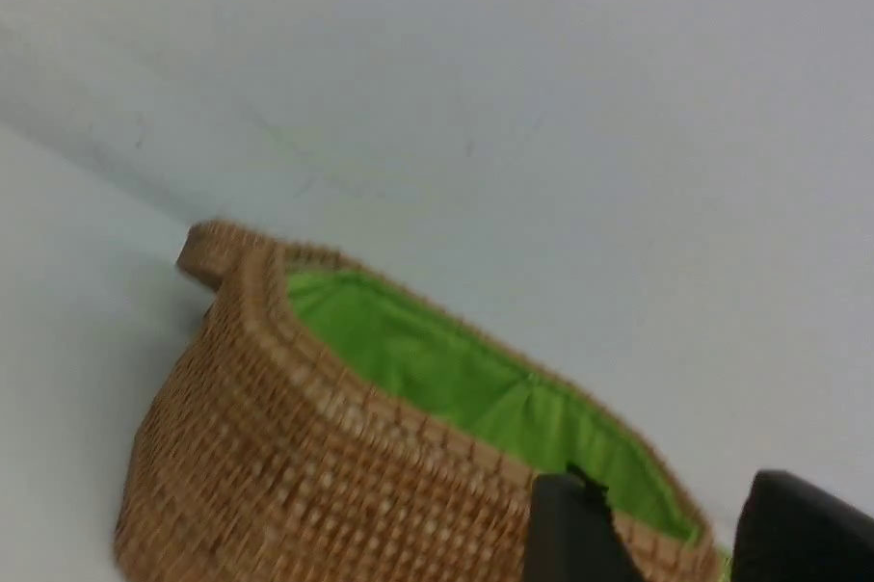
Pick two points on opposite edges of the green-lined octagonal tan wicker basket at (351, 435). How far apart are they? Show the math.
Real size ~ 27.1 cm
Edge pixels: (145, 420), (718, 558)
Size in pixels = sqrt((718 - 145)**2 + (558 - 420)**2) = 589 px
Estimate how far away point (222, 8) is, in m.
0.670
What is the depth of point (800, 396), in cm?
83.8
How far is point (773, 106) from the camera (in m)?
0.713
